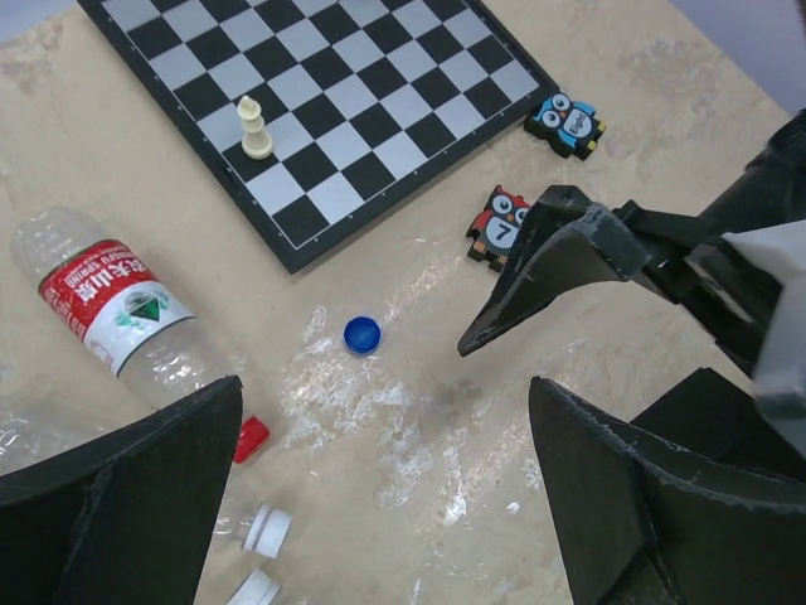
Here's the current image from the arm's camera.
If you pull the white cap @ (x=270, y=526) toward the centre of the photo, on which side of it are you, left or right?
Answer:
right
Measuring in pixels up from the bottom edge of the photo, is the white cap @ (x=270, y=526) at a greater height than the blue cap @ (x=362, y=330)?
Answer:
no
